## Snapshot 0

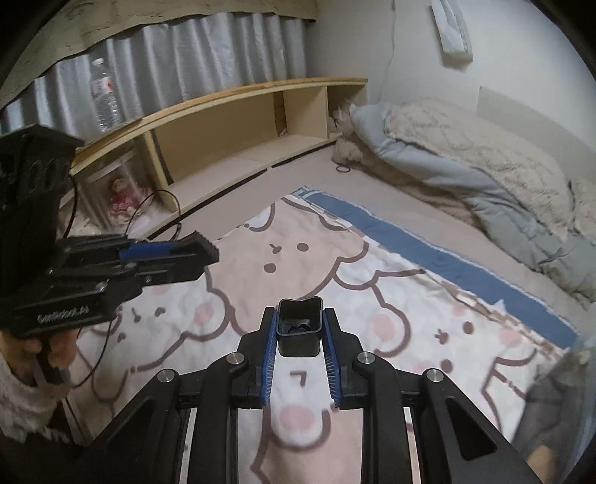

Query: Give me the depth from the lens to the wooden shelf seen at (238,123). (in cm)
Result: 82.1 centimetres
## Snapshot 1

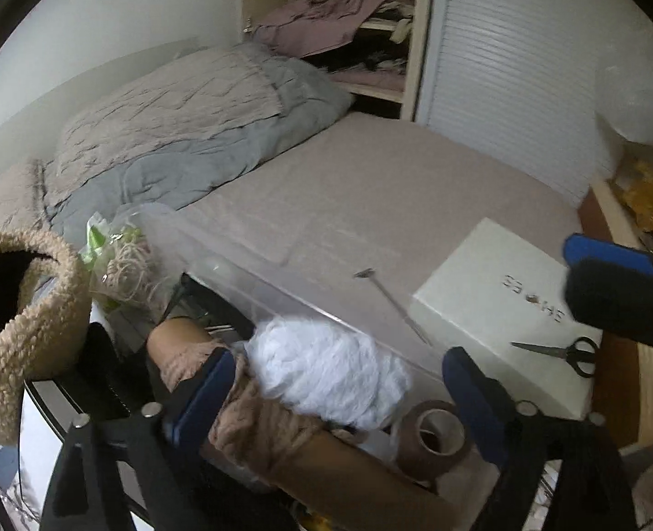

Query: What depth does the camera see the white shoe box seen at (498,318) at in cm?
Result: 33.3 centimetres
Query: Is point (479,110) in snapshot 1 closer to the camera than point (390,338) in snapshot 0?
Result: no
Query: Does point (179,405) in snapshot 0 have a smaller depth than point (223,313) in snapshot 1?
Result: yes
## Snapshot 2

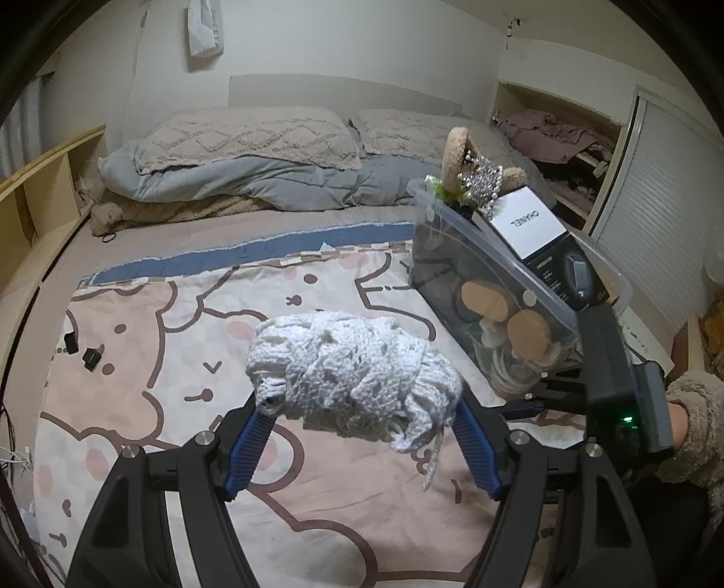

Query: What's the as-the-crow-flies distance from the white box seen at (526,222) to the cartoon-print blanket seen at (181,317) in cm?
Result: 53.7 centimetres
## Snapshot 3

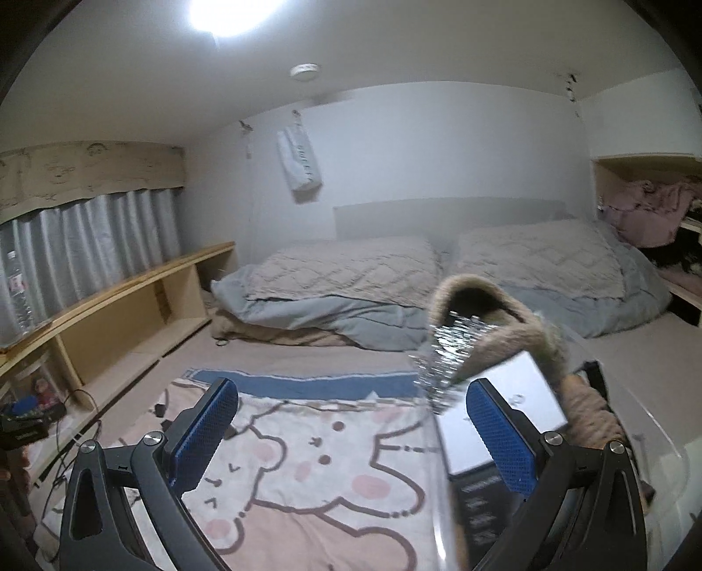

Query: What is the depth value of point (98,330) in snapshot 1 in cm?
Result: 14.6 centimetres
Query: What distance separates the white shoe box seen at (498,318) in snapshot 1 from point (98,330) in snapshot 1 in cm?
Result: 44.3 centimetres
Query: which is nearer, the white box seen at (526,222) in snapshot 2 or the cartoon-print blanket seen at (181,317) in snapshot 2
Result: the white box
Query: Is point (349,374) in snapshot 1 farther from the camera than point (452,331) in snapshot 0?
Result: no
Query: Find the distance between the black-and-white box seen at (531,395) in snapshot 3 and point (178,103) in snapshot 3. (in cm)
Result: 132.6 centimetres
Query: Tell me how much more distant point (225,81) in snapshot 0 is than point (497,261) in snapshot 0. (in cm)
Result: 27.1 centimetres
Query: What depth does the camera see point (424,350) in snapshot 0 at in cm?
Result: 29.9 centimetres
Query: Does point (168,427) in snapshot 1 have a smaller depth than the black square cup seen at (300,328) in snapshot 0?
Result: yes
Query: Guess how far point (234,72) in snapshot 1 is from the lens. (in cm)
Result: 64.9 centimetres
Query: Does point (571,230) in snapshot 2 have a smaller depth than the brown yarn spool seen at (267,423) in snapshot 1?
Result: no
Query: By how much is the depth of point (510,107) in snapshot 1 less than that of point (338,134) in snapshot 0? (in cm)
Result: 33.4 centimetres
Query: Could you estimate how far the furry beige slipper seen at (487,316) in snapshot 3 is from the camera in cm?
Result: 35.5 centimetres
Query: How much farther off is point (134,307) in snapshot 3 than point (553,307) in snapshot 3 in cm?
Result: 22.3 centimetres
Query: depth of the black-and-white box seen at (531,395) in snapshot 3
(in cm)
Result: 19.1 centimetres
